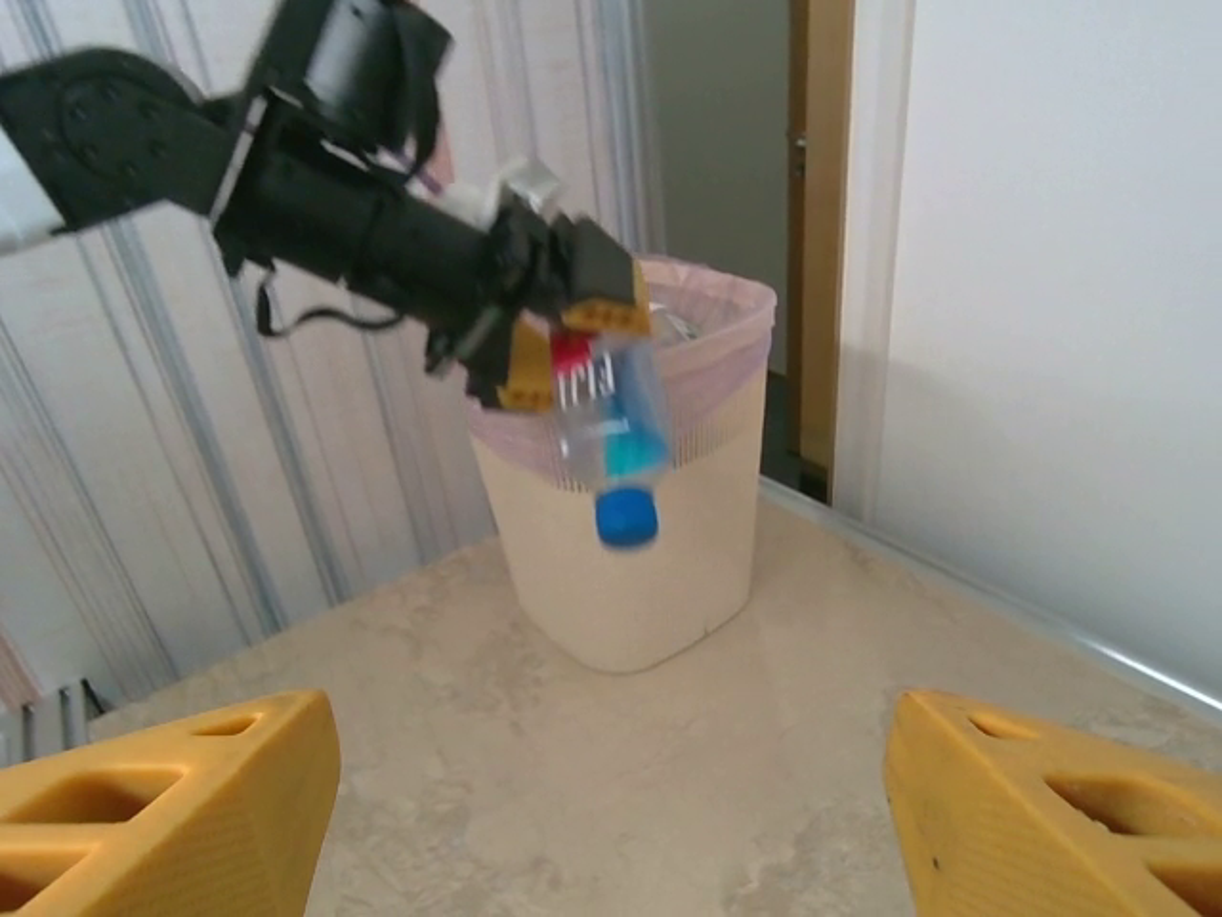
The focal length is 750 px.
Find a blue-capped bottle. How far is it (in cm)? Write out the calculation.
Location: (613, 421)
Opposite edges: (601, 335), (630, 547)
Span in the image = sqrt((630 - 601)^2 + (547 - 335)^2) = 214 px
Physical span ≈ 11.0 cm
Depth = focal length * physical span / span in the image = 750 * 11.0 / 214 = 38.6 cm
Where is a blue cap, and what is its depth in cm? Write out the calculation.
Location: (625, 514)
Opposite edges: (596, 517), (657, 517)
Span in the image = 657 - 596 = 61 px
Physical span ≈ 3.0 cm
Depth = focal length * physical span / span in the image = 750 * 3.0 / 61 = 36.9 cm
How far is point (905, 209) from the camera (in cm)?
73.6
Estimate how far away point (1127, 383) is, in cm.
61.9
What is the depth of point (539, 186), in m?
0.436
